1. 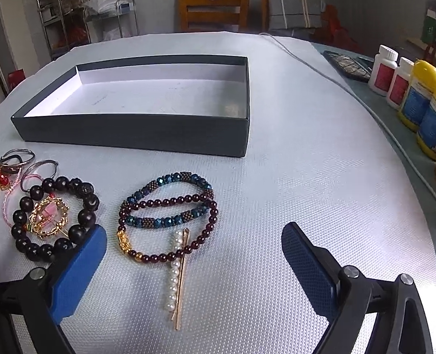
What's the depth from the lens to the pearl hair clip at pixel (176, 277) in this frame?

Around 12.5 cm.

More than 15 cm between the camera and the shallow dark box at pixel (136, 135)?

yes

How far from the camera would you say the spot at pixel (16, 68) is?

Looks like 136.0 cm.

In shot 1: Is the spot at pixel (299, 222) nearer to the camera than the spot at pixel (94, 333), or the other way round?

The spot at pixel (94, 333) is the nearer one.

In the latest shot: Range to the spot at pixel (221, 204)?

The depth is 16.6 cm.

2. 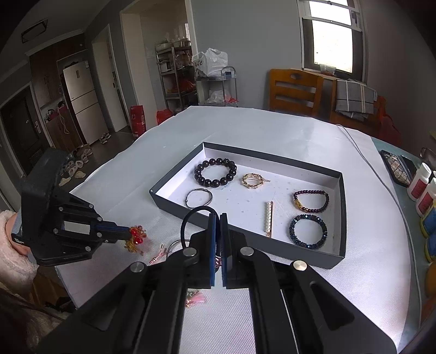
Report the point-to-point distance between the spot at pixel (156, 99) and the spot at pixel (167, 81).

33.6 cm

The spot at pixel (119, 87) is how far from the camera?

I'd estimate 201.8 cm.

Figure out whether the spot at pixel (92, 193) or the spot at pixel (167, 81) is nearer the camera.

That would be the spot at pixel (92, 193).

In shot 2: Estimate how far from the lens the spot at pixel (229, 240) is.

Close to 8.9 cm.

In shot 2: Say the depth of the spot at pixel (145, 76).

Roughly 195.9 cm.

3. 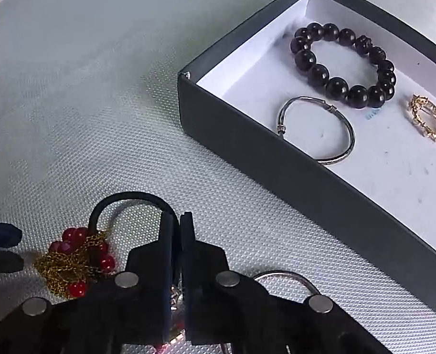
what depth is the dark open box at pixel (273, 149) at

Depth: 11.4 cm.

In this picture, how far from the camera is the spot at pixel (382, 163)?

It's about 15.3 cm away.

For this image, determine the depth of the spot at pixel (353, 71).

18.9 cm from the camera.

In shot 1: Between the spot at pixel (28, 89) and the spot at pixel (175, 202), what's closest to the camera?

The spot at pixel (175, 202) sits closer.

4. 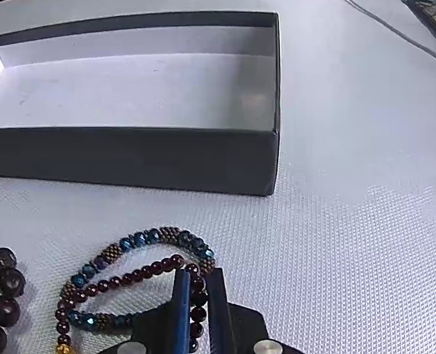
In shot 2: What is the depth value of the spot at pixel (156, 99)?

It's roughly 228.5 cm from the lens.

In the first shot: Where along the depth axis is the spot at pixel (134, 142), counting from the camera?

It's roughly 19.8 cm from the lens.

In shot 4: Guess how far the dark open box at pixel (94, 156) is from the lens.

Close to 17.8 cm.

